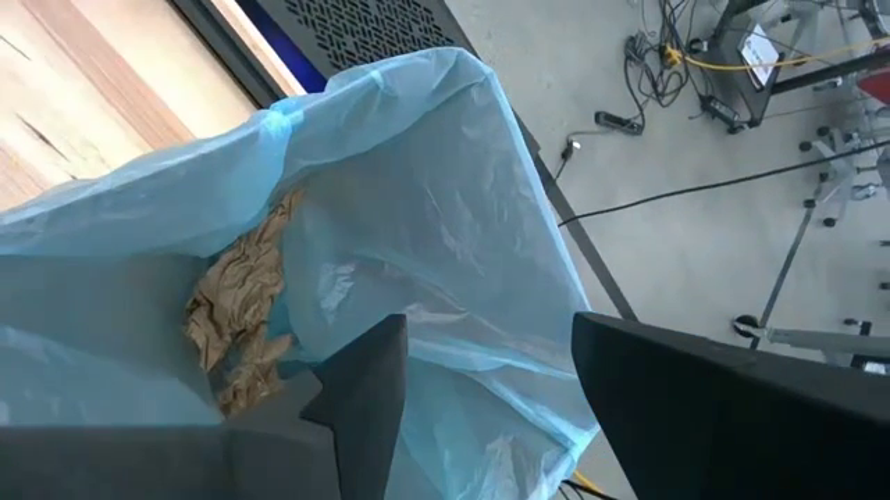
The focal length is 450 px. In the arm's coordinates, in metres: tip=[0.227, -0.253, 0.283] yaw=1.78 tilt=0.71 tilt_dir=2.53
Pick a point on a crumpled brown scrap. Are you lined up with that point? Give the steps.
Crumpled brown scrap: pixel (244, 313)
Going straight down, the gripper lands at: (490, 328)
Gap right in the picture: about -0.023 m
Gap up in the picture: about -0.004 m
Picture right, in the arm's axes = (cos(yaw), sin(yaw)) = (cos(1.78), sin(1.78)) = (-0.208, 0.978)
Picture up, in the arm's axes = (-sin(yaw), cos(yaw)) = (-0.978, -0.208)
Move = gap right * picture right + gap up * picture up = -0.023 * (-0.208, 0.978) + (-0.004) * (-0.978, -0.208) = (0.009, -0.022) m
Goal = tip + move = (0.227, -0.253) + (0.009, -0.022) = (0.236, -0.275) m
Length of the move = sqrt(0.009^2 + (-0.022)^2) = 0.024 m
Lined up (within 0.02 m)? 0.024 >= 0.02, so no
